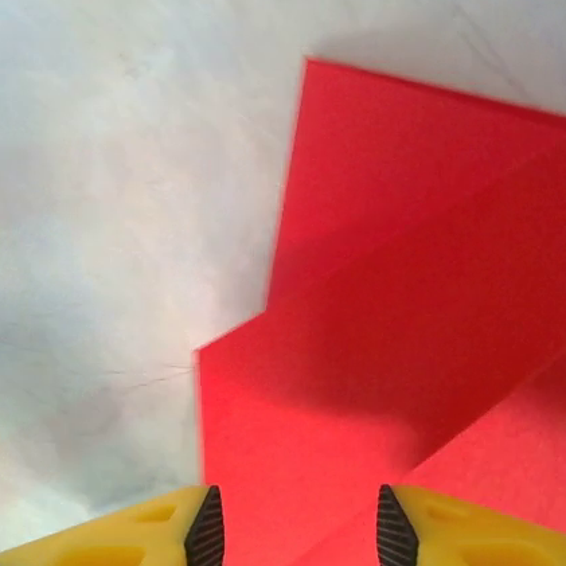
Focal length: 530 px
Q1. In the wrist camera image, what side-to-side and up-down translation aligns the tool tip with the red paper at [338, 391]? In millimetres, please. Digits only. Positive means right and down.
A1. 8, -9

Q2. Robot self-check: advance 10 mm in gripper direction; still short of the red paper at [338, 391]?
A2. Yes

